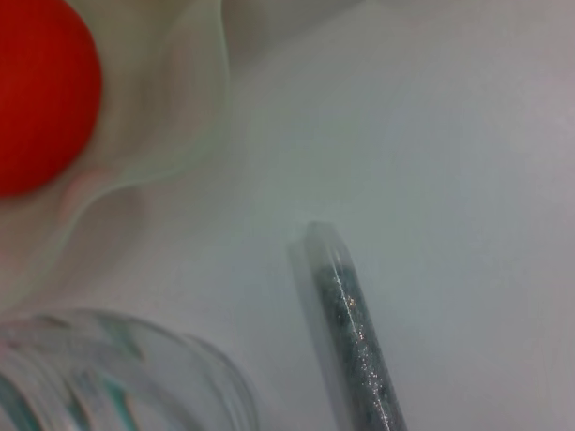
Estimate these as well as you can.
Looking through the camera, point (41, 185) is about 214 mm away.
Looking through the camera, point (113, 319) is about 205 mm away.
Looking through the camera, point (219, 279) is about 209 mm away.
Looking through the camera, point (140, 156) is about 220 mm away.
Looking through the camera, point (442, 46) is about 234 mm away.
